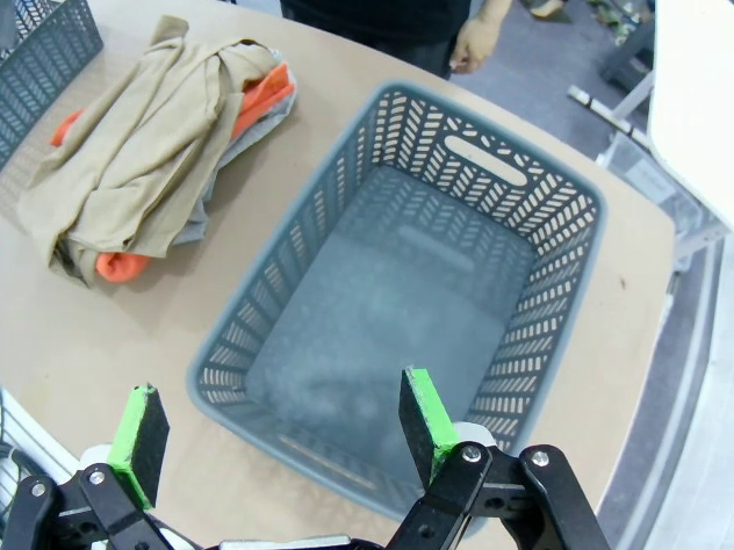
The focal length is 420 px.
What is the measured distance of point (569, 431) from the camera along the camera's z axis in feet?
1.27

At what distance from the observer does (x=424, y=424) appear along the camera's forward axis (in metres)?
0.11

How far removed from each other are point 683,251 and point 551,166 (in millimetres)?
698

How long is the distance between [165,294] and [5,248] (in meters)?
0.25

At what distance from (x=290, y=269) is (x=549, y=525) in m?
0.30

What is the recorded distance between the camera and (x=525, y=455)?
0.308 ft

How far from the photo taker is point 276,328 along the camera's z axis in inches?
15.34

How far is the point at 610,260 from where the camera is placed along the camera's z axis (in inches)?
17.54

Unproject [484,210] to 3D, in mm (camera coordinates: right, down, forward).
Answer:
(125, -69, 434)

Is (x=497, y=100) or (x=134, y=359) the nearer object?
(x=134, y=359)

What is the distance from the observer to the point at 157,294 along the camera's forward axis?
39.3 cm

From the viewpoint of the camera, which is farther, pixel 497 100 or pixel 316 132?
pixel 497 100

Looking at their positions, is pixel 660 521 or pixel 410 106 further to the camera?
pixel 660 521

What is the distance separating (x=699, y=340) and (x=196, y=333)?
5.870 ft

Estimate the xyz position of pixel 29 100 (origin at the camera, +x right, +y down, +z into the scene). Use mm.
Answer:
(-453, -239, 403)

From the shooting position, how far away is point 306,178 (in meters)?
0.44

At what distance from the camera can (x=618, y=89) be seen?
1746 millimetres
